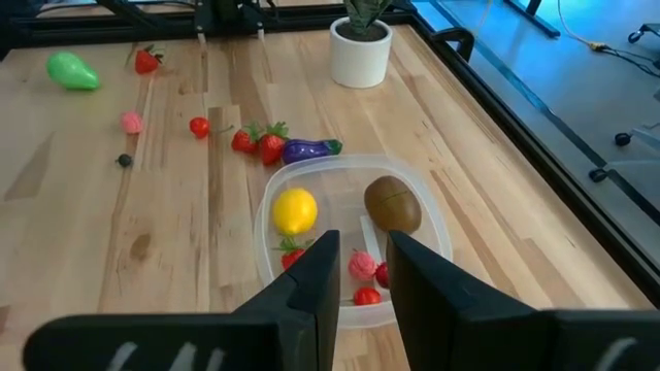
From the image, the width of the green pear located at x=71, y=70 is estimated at 47 millimetres.
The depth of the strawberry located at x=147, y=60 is 522 millimetres.
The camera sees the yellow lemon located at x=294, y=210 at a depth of 330 millimetres.
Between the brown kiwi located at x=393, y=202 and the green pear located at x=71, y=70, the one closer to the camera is the brown kiwi.
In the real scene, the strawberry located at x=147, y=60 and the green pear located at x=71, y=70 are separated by 101 millimetres, point to point.
